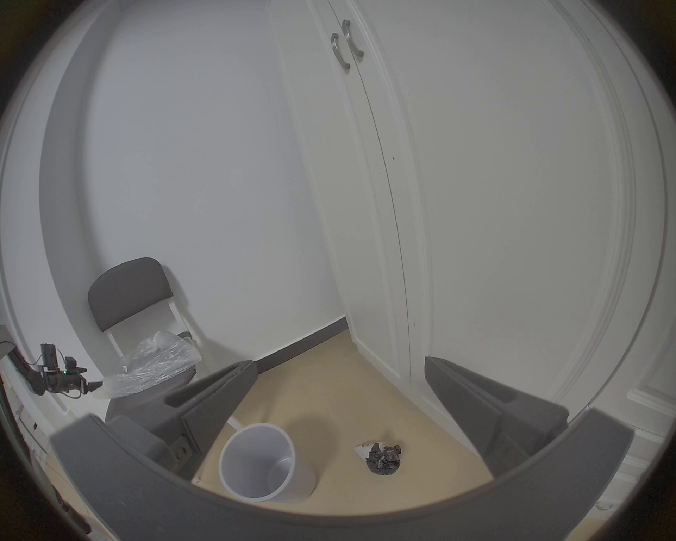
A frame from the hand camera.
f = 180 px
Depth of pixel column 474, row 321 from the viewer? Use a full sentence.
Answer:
Pixel column 474, row 321 lies at roughly 25.2 cm from the camera.
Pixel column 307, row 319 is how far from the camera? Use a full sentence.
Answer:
The depth of pixel column 307, row 319 is 97.8 cm.
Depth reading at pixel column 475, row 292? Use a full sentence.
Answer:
Pixel column 475, row 292 lies at roughly 23.7 cm from the camera.
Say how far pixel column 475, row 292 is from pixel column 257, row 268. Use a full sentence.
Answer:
The real-world distance between pixel column 475, row 292 and pixel column 257, row 268 is approximately 81.2 cm.
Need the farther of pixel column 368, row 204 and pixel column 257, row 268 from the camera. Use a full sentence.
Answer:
Comparing how far pixel column 368, row 204 and pixel column 257, row 268 are from the camera, the farther is pixel column 257, row 268.
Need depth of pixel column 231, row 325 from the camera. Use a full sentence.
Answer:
The camera sees pixel column 231, row 325 at a depth of 78.9 cm.
